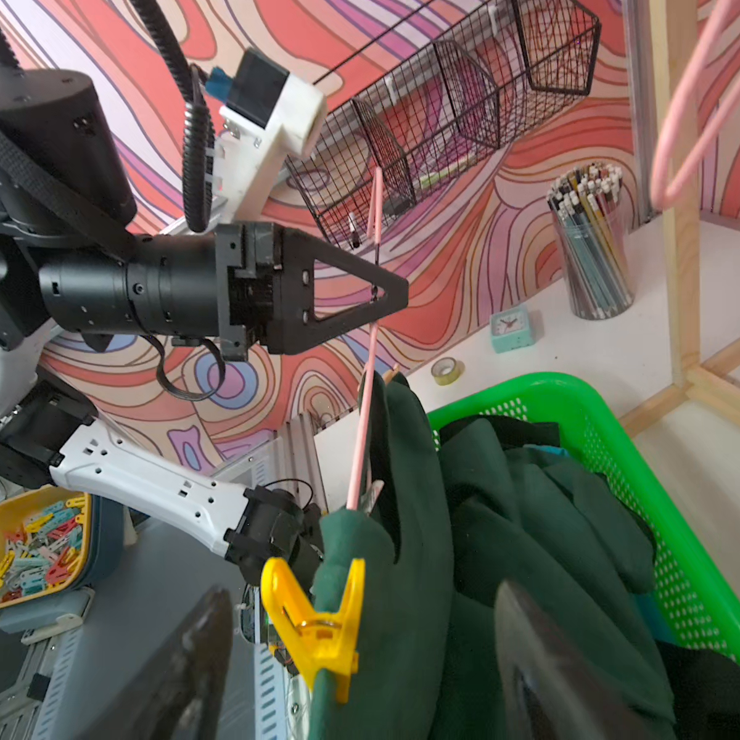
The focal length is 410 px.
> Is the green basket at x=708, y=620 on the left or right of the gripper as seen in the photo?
Right
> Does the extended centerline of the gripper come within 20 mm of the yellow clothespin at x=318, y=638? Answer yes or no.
No
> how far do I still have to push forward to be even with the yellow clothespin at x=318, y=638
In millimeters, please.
11 mm
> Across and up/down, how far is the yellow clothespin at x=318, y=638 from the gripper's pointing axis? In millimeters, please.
Left 19 mm; down 27 mm
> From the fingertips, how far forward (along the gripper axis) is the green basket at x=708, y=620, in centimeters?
11.7 cm
